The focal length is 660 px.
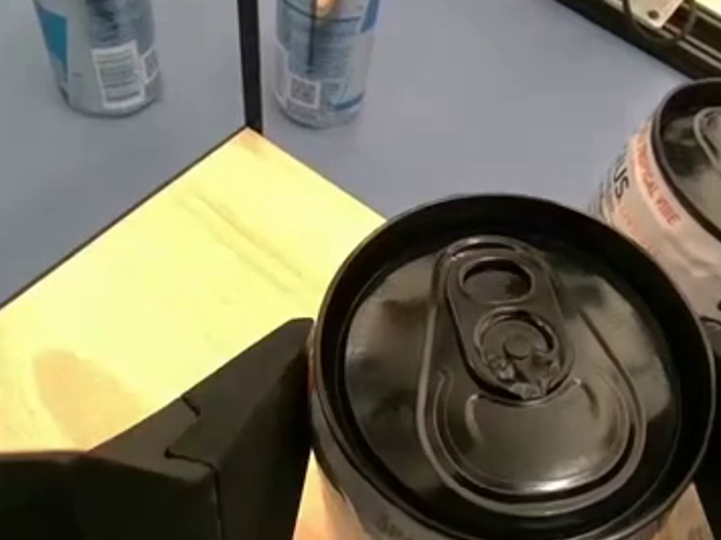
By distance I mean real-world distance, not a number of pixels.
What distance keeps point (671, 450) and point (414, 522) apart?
0.035 meters

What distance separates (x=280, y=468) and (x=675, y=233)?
0.291 feet

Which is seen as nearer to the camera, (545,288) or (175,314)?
(545,288)

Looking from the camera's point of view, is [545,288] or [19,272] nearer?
[545,288]

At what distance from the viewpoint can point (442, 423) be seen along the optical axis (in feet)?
0.277

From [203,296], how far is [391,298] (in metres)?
0.187

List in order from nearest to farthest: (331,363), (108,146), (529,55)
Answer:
(331,363) < (108,146) < (529,55)

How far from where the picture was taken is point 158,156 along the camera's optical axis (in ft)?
1.177

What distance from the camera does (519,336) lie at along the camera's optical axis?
8.9cm

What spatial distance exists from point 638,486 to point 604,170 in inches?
13.84

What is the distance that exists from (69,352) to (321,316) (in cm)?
19.2

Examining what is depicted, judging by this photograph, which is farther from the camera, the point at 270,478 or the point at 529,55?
the point at 529,55

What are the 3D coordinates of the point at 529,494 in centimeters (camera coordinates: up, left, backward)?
(-2.7, -2.0, -7.8)

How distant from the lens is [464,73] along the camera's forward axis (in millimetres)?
430

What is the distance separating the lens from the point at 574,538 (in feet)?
0.252

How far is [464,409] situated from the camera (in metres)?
0.085

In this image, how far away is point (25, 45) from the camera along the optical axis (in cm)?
38.9

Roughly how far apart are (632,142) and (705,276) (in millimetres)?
34

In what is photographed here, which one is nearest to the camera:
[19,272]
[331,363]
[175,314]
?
[331,363]

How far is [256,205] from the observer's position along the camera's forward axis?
29.8cm

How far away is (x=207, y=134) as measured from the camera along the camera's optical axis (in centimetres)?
37.2

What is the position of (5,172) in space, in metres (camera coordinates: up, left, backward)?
(0.048, 0.173, -0.341)

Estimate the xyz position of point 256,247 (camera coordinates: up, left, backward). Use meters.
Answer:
(0.010, 0.043, -0.287)
